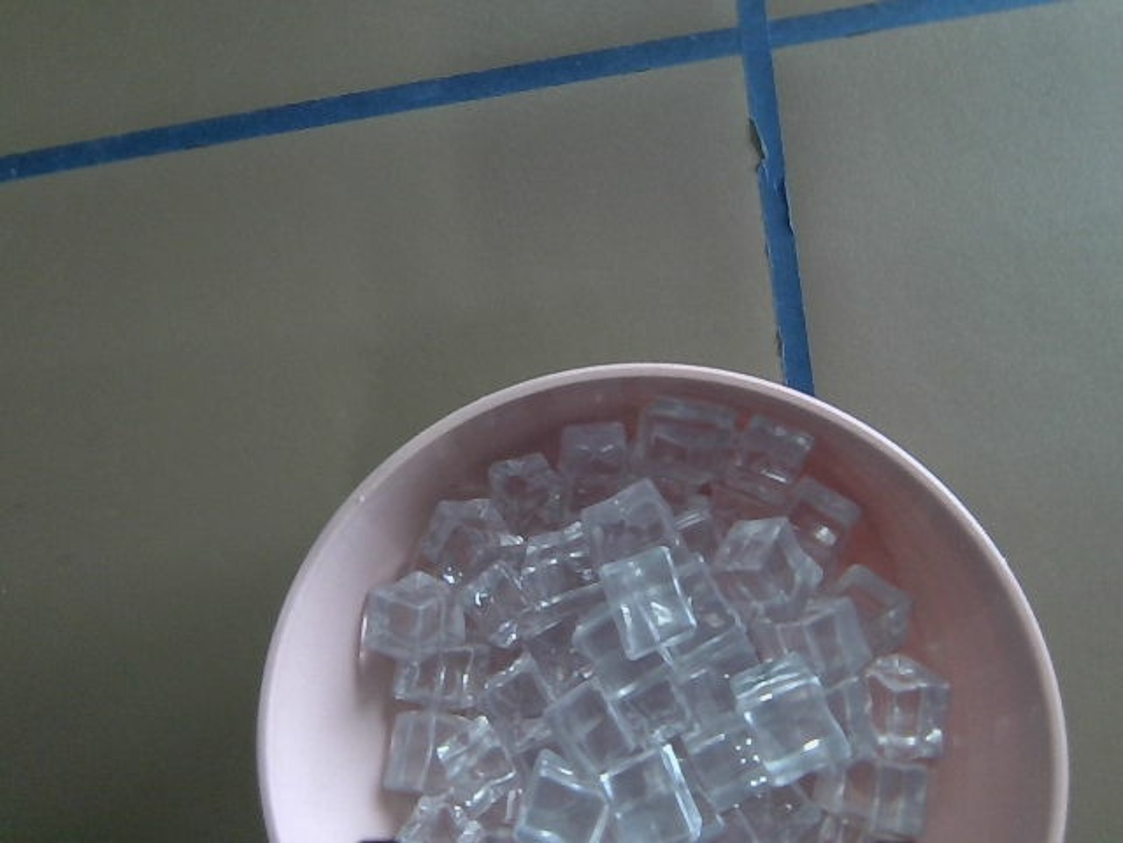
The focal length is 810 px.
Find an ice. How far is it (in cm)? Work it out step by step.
Position in the image: (411, 615)
Edge pixels: (361, 637), (454, 601)
Size in the image = √((454 − 361)² + (637 − 601)²) = 100 px
Physical size ≈ 3.1 cm
Distance from the camera = focal length × physical size / size in the image = 810 × 3.1 / 100 = 25.1 cm
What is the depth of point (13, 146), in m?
0.320
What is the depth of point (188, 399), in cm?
31.7
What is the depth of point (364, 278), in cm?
30.9
